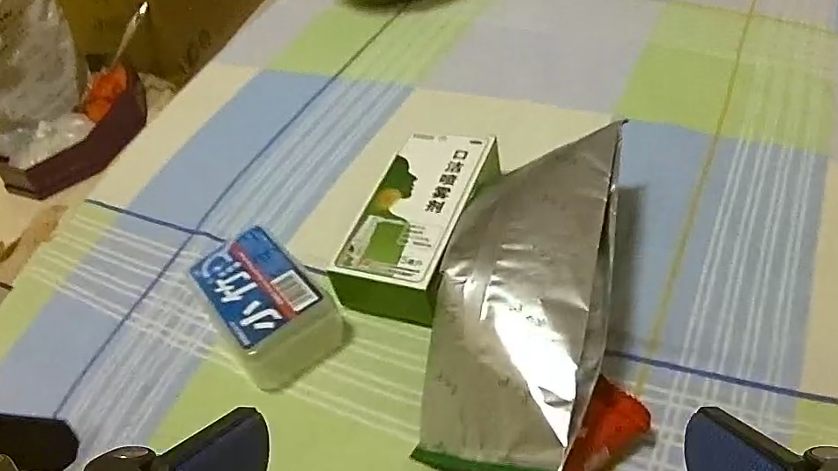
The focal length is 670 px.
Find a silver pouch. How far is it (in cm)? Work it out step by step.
Position in the image: (526, 298)
Edges: (437, 285), (609, 309)
Span in pixels = √((609 - 437)² + (309 - 285)²) = 174 px
Actual span ≈ 7.2 cm
Depth = focal length × actual span / span in pixels = 670 × 7.2 / 174 = 27.7 cm
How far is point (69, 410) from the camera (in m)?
0.31
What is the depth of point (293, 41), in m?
0.52
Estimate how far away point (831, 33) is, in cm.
44.8
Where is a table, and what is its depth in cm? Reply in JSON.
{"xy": [737, 104], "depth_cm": 40.3}
